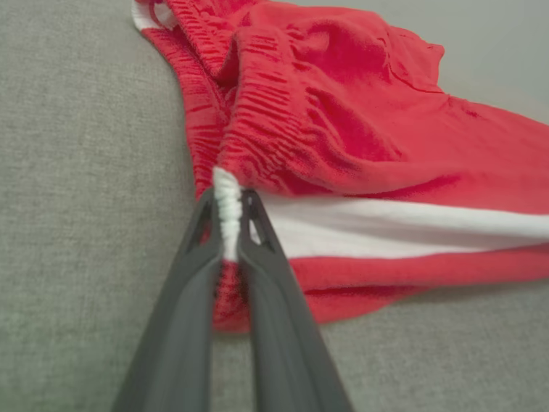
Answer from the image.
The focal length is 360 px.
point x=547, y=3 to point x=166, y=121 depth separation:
558 mm
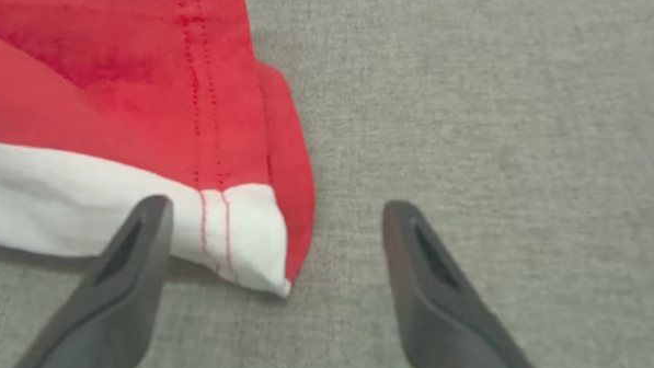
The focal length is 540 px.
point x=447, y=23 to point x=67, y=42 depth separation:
41 mm
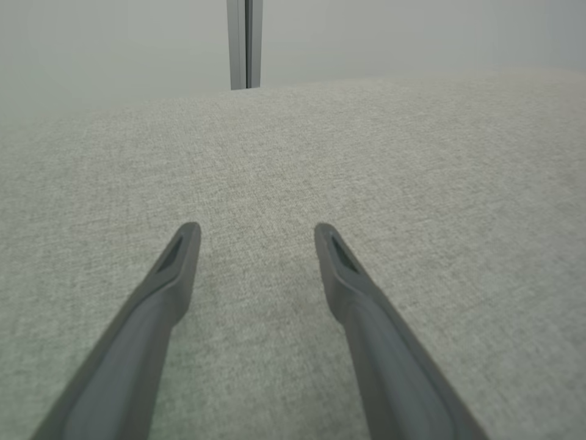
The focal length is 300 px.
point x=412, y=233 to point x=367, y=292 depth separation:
58 mm
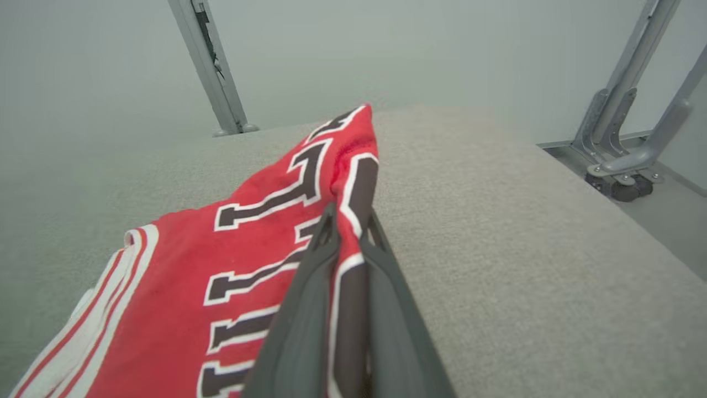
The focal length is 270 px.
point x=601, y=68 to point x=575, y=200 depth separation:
478 mm
